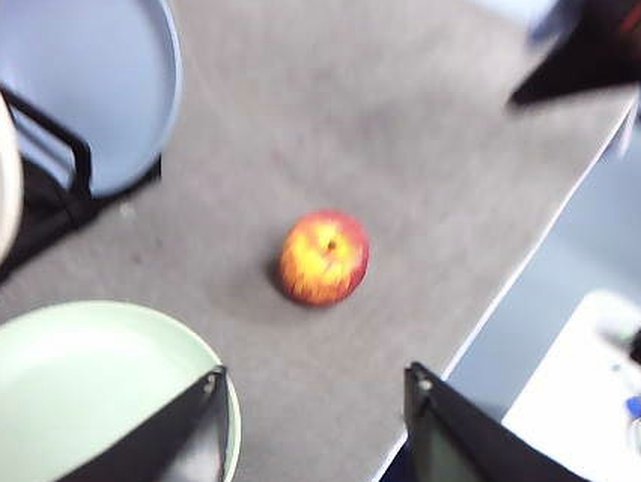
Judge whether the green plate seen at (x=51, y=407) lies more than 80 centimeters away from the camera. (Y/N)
N.
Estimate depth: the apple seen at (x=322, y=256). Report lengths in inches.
20.4
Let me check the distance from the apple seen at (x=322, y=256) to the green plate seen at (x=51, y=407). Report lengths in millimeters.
218
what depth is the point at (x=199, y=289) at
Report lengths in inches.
21.8
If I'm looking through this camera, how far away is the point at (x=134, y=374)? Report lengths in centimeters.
49.2
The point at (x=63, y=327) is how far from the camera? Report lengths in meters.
0.493
